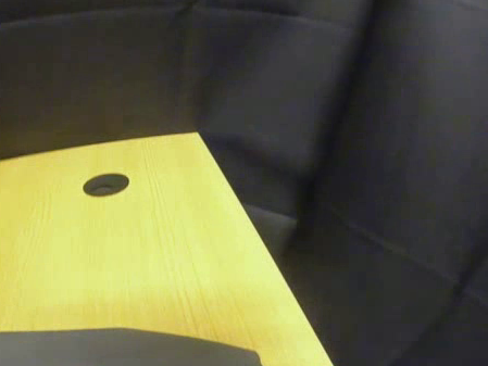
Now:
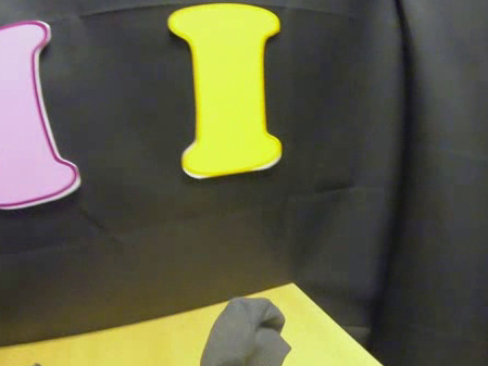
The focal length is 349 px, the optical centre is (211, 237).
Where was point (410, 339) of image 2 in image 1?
[343, 247]
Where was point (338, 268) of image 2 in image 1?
[262, 125]
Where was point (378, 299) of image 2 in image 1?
[313, 178]
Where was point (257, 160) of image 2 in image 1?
out of view
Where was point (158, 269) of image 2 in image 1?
out of view
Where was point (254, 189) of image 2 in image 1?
out of view
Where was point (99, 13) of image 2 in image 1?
out of view
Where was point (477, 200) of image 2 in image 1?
[478, 58]
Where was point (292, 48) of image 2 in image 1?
out of view
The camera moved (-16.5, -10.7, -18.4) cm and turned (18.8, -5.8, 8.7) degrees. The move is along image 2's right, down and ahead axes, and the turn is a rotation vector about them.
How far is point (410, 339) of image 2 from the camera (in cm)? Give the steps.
Match in image 1: (343, 247)
Lens distortion: too large to triangulate
Estimated depth ≈ 61.7 cm
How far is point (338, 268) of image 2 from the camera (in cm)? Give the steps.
Match in image 1: (262, 125)
Lens distortion: too large to triangulate
Estimated depth ≈ 68.7 cm
